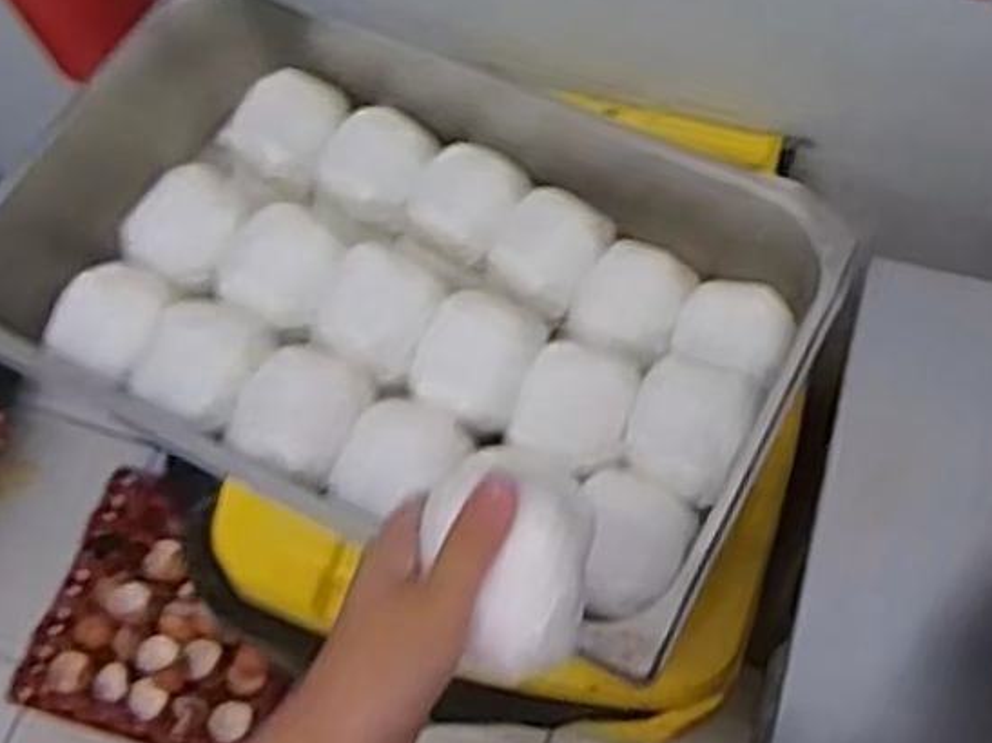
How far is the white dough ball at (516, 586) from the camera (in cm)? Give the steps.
Edge pixels: (503, 448), (505, 686)
Actual span ~ 9.6 cm
Apparent span = sqrt((505 - 503)**2 + (686 - 448)**2) = 238 px
Focal length ~ 1200 px
Depth = focal length * actual span / apparent span = 1200 * 9.6 / 238 = 48.4 cm
